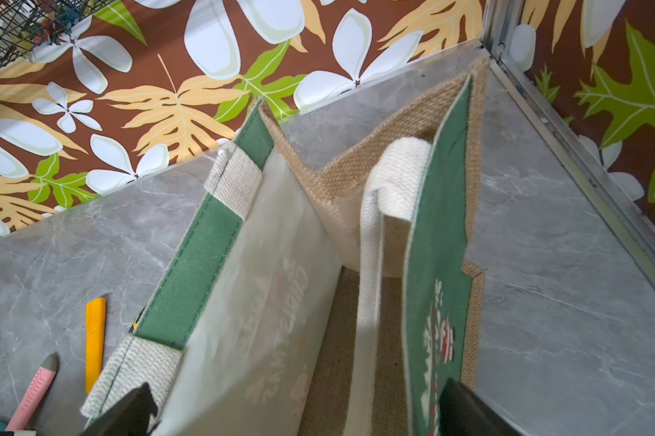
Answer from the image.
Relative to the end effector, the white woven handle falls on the right.
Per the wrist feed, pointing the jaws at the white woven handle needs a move up.
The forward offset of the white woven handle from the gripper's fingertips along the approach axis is 6.0 centimeters.
